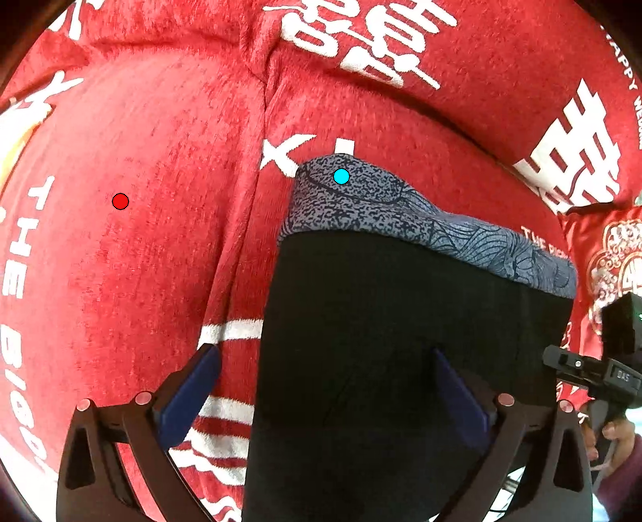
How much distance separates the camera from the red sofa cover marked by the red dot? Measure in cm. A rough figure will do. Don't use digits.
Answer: thirteen centimetres
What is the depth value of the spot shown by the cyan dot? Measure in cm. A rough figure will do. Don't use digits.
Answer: ten centimetres
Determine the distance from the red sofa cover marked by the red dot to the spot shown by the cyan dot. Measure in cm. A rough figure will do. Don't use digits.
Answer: fifteen centimetres
